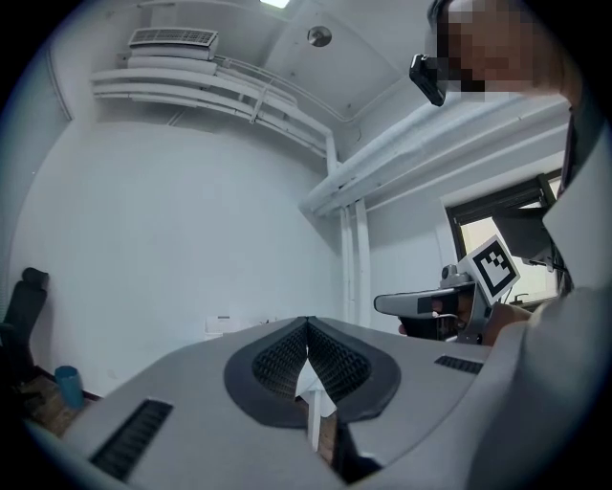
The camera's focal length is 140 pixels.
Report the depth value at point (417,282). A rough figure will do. It's about 0.9m away.
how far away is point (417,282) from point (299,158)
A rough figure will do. 1.8m
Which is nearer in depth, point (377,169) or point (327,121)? Point (377,169) sits closer.
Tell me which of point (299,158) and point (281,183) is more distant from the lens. I think point (299,158).
